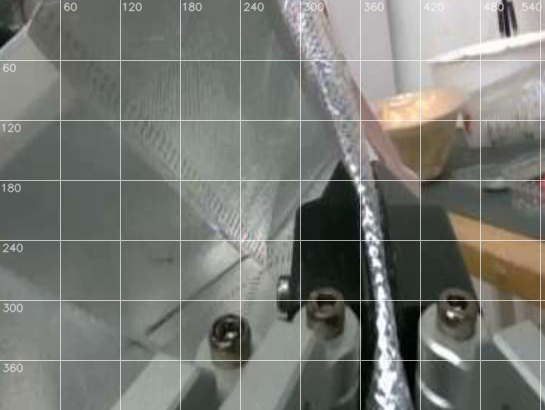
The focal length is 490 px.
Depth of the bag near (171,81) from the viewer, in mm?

212

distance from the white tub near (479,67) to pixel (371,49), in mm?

808

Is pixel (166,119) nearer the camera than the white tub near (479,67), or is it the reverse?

pixel (166,119)

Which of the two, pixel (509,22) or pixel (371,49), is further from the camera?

pixel (371,49)

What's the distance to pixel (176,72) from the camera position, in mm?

210

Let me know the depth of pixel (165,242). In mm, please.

259

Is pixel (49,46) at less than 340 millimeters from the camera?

yes

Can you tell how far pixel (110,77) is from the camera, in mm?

210

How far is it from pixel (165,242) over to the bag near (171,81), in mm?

73

